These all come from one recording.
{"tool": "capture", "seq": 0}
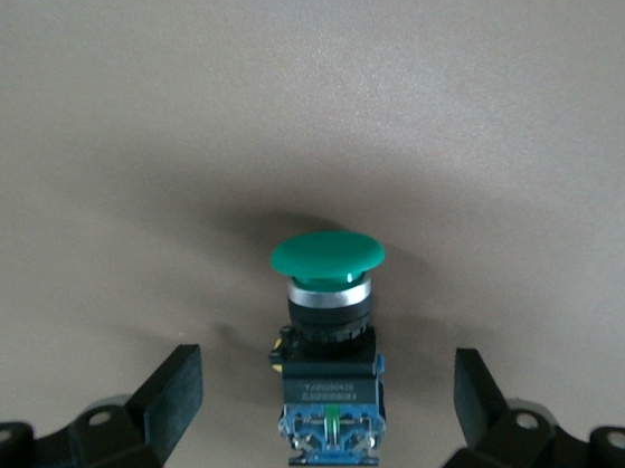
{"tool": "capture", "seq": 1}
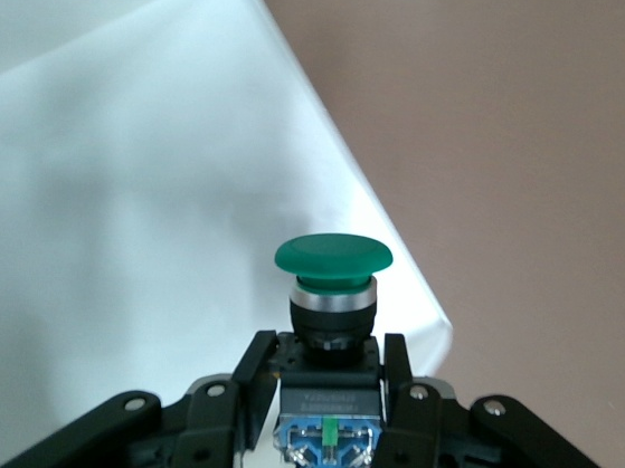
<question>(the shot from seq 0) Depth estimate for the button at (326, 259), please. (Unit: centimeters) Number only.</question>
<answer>13.9</answer>
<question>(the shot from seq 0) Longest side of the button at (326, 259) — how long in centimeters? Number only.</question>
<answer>3.7</answer>
